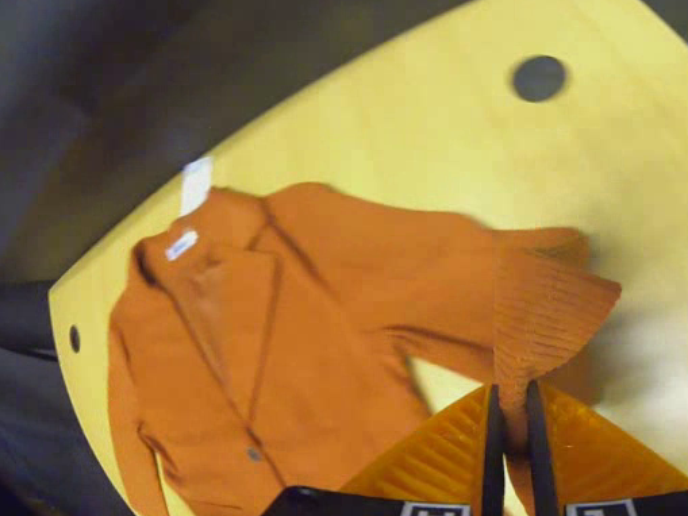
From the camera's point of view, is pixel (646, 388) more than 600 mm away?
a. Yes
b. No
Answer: b
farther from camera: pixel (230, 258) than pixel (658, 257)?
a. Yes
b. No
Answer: a
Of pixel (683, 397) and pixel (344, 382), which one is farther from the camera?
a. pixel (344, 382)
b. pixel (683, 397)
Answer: a
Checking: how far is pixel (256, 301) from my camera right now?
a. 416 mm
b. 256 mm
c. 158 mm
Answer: a
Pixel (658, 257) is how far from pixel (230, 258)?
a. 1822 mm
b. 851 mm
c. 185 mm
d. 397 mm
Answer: d
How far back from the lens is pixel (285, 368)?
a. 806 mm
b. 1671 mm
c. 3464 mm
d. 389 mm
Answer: d
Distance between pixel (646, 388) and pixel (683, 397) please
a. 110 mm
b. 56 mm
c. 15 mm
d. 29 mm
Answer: d
